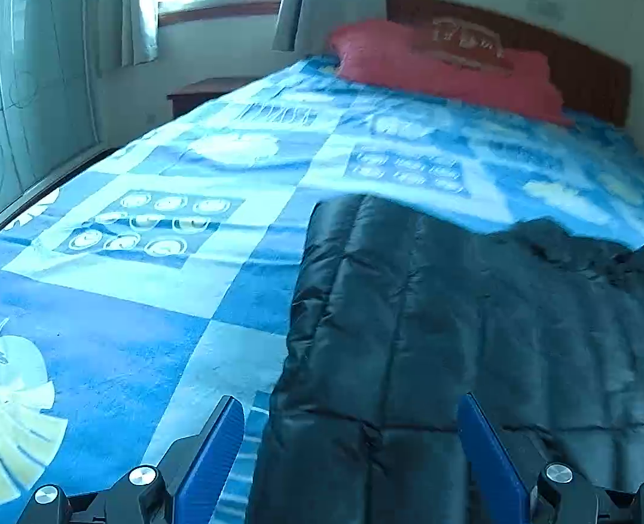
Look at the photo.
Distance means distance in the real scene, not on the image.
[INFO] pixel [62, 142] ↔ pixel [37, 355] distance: 214.2 cm
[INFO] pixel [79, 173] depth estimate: 178.8 cm
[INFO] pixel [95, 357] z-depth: 19.5 cm
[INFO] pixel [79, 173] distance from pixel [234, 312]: 216.3 cm
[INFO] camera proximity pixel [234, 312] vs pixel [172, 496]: pixel [172, 496]
